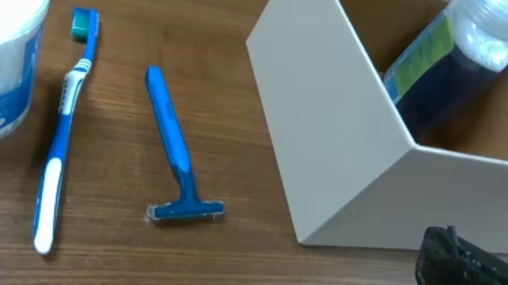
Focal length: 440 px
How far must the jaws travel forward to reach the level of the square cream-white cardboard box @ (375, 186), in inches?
roughly 4.0 inches

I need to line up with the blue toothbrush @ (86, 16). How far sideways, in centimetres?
left 9.1 centimetres

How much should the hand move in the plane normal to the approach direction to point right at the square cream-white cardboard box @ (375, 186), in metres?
right 0.080 metres / down 0.063 metres

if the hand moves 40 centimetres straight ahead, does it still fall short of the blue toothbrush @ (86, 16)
no

